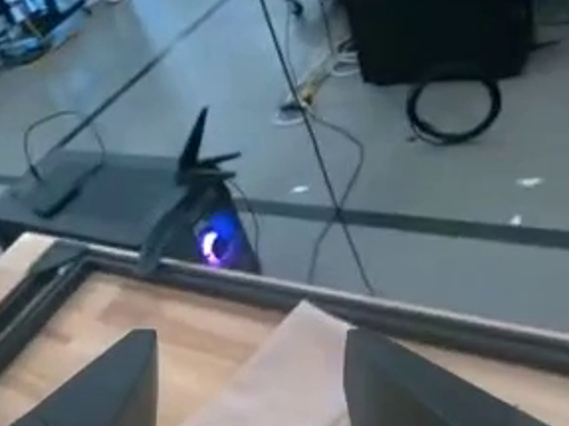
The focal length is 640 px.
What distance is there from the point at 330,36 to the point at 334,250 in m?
1.540

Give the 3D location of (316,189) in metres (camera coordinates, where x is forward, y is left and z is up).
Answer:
(2.274, -0.101, 0.080)

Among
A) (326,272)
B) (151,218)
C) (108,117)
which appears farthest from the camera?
(108,117)

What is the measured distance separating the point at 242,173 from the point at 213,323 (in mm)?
1876

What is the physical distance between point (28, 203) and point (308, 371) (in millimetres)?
979

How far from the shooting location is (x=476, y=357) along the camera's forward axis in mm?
533

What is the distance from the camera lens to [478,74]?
237.9 cm

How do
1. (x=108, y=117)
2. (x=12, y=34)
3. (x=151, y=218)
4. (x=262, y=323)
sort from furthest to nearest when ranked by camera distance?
1. (x=12, y=34)
2. (x=108, y=117)
3. (x=151, y=218)
4. (x=262, y=323)

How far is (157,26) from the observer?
409.5 cm

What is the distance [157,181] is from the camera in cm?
123.2

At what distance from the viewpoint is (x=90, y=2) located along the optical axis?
4.815 m

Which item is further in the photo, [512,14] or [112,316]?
[512,14]

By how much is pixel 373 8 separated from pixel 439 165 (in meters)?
0.683

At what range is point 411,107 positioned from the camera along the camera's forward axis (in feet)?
7.685

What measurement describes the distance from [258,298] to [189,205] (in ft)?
1.855

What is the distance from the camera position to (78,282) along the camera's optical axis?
2.482 ft

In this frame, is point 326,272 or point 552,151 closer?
point 326,272

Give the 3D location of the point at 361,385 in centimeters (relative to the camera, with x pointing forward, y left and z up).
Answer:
(9.8, -1.1, -2.6)

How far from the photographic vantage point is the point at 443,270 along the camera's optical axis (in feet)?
5.932

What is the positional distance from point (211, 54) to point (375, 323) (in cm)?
311.4

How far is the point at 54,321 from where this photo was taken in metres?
0.712

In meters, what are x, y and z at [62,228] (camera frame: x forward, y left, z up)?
(1.200, 0.432, -0.031)
